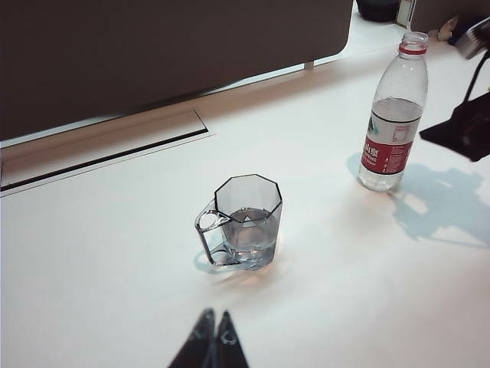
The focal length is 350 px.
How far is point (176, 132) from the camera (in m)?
0.689
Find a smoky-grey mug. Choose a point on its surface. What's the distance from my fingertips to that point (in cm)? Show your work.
Where the fingertips would meet: pixel (217, 324), depth ~ 9.5 cm
Smoky-grey mug: pixel (246, 222), depth ~ 37.6 cm
Forward = object depth - fingertip depth = 37.6 - 9.5 = 28.1 cm
Right of the fingertips ~ 0.4 cm
Down from the fingertips ~ 0.3 cm
Total distance = sqrt(forward**2 + right**2 + down**2) = sqrt(28.1**2 + 0.4**2 + 0.3**2) = 28.1 cm
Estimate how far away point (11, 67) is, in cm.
58.1
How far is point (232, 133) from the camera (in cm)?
67.8
